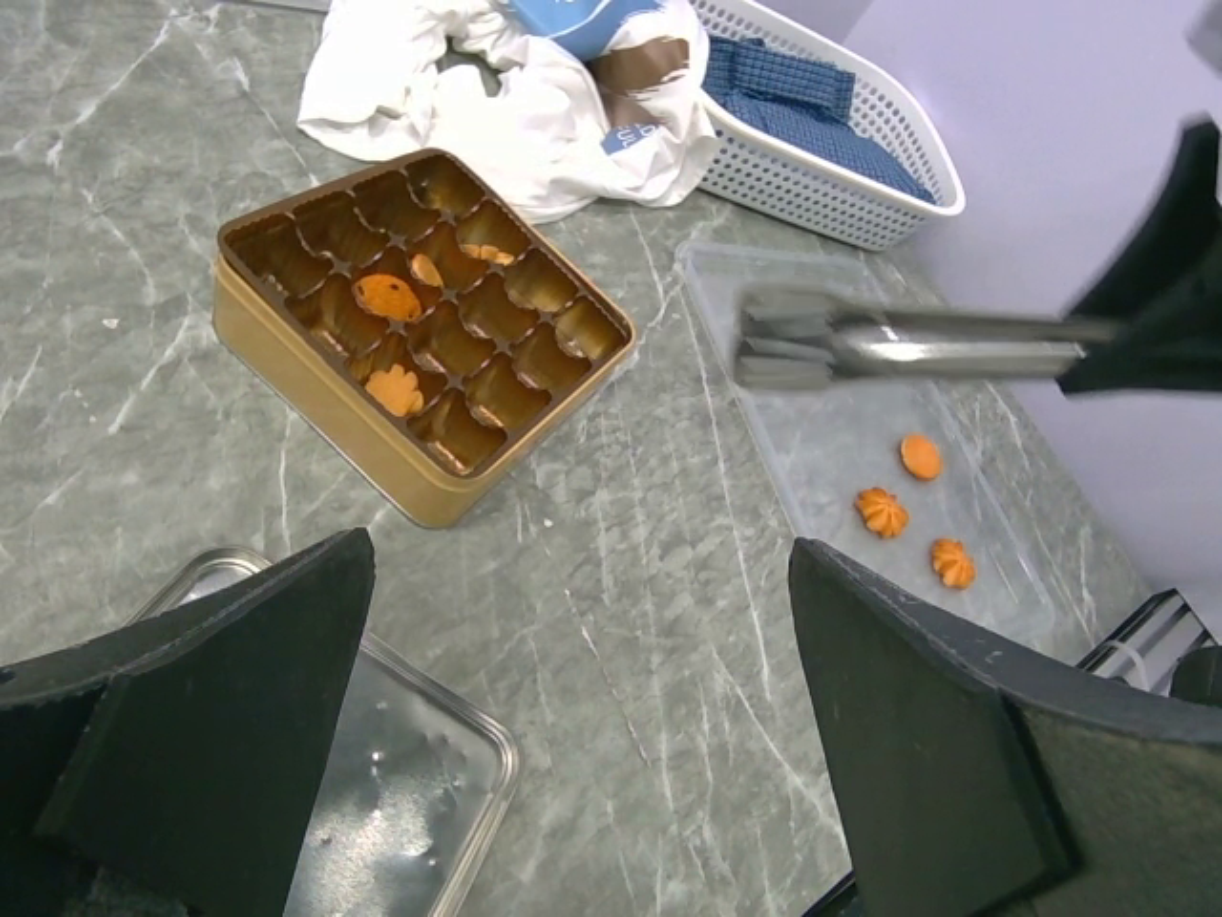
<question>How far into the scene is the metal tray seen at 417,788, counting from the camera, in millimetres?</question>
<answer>347 millimetres</answer>
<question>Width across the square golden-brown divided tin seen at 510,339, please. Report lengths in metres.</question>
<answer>0.184 metres</answer>
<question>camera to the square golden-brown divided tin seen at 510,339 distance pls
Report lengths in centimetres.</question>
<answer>45.8 centimetres</answer>
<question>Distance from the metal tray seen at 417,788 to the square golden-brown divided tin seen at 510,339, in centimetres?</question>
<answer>25.5 centimetres</answer>
